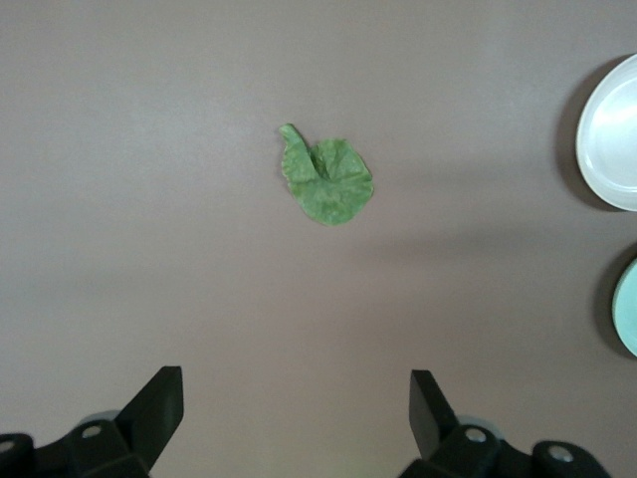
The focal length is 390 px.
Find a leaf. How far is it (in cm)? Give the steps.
Pixel: (328, 176)
Edge pixels: (291, 124), (354, 215)
Size in pixels = sqrt((354 - 291)^2 + (215 - 124)^2) = 111 px
Real size: about 14.5 cm
Depth = focal length * real size / size in pixels = 390 * 14.5 / 111 = 50.9 cm
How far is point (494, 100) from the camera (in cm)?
48.9
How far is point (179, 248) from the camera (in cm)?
53.8
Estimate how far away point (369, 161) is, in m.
0.510
